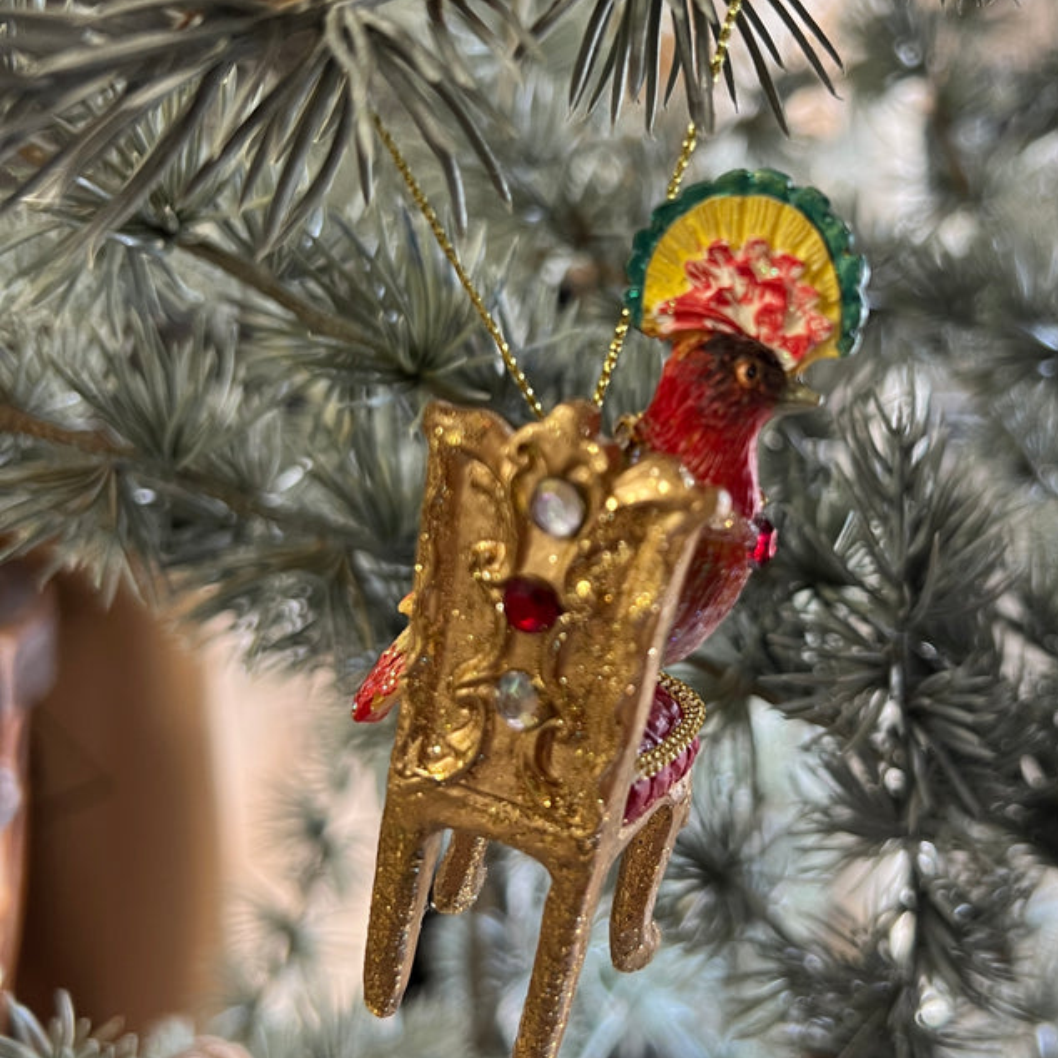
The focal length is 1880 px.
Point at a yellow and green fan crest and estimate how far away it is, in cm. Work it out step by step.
Location: (750, 267)
Edge pixels: (634, 244), (861, 289)
Size in the image = √((861 − 634)² + (289 − 244)²) = 231 px
True size ≈ 2.6 cm
Distance = focal length × true size / size in the image = 1880 × 2.6 / 231 = 21.2 cm
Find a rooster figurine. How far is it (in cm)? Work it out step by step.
Location: (594, 598)
Edge pixels: (387, 1012), (768, 177)
Size in the image = √((768 − 387)² + (1012 − 177)²) = 918 px
True size ≈ 10.1 cm
Distance = focal length × true size / size in the image = 1880 × 10.1 / 918 = 20.7 cm
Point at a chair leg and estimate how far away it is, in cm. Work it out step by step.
Location: (396, 908)
Edge pixels: (381, 1015), (409, 823)
Size in the image = √((409 − 381)² + (1015 − 823)²) = 194 px
True size ≈ 2.3 cm
Distance = focal length × true size / size in the image = 1880 × 2.3 / 194 = 22.3 cm
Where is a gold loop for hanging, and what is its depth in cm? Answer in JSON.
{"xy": [693, 132], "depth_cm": 20.3}
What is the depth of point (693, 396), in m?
0.21
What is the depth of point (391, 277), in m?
0.25
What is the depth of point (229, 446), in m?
0.25
